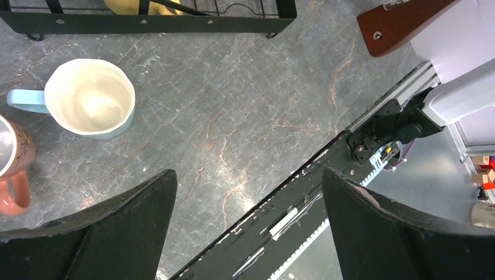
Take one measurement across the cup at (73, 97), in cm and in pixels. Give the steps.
Physical span ~ 7.6 cm
Edge pixels: (61, 125), (90, 59)
Span in pixels = sqrt((90 - 61)**2 + (125 - 59)**2) = 72 px
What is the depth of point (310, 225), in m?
0.49
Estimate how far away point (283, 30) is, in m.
0.51
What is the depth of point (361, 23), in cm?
59.3
